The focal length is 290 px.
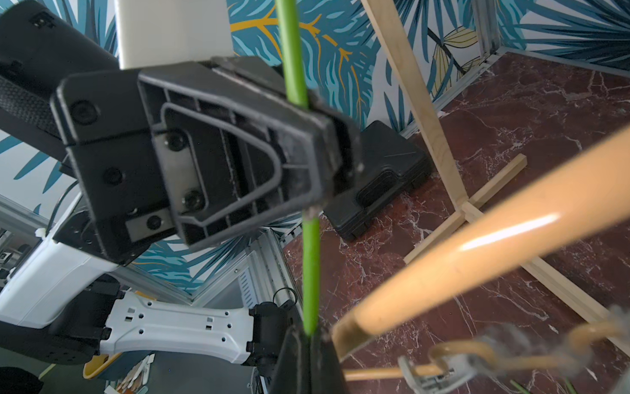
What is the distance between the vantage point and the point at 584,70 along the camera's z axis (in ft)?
1.846

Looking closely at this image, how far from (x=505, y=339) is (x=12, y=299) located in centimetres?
58.6

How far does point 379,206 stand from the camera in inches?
23.82

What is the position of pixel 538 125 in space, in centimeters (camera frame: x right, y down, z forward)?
(42.1, -12.8, 55.5)

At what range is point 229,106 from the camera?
0.079 m

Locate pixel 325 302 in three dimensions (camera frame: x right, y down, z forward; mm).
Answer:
(19, 195, 598)

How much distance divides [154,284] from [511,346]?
745 mm

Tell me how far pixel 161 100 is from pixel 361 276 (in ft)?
1.765

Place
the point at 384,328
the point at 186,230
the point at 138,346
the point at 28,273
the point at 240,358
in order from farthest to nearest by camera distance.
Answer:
the point at 240,358 → the point at 138,346 → the point at 28,273 → the point at 186,230 → the point at 384,328

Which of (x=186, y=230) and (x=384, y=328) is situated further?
(x=186, y=230)

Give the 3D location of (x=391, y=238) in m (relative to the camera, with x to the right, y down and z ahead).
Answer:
(0.152, 0.076, 0.595)

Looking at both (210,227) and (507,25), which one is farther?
(507,25)

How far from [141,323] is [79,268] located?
0.169m

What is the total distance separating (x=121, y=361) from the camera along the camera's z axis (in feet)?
2.353

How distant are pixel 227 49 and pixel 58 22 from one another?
4.24 inches

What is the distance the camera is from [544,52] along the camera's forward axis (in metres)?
0.644

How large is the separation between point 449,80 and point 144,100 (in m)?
0.840

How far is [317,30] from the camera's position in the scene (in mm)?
564

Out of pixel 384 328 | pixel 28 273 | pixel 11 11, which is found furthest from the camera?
pixel 28 273

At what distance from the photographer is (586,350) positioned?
14.94 inches

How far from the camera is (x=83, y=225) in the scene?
220 mm

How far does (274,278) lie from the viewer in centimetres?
69.2

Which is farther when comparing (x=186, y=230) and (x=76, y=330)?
(x=76, y=330)
